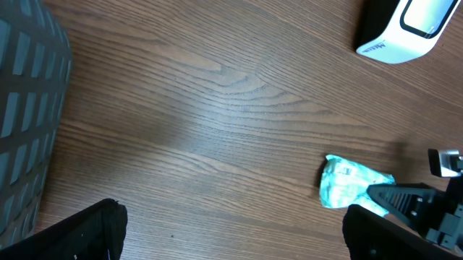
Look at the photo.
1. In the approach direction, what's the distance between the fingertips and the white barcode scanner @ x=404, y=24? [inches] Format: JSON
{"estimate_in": 10.2}
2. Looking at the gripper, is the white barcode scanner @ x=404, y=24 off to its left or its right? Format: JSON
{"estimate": "right"}
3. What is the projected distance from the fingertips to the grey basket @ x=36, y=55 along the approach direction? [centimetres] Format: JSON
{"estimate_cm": 9.0}
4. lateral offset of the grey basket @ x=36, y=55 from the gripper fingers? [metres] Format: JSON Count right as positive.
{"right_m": -0.129}
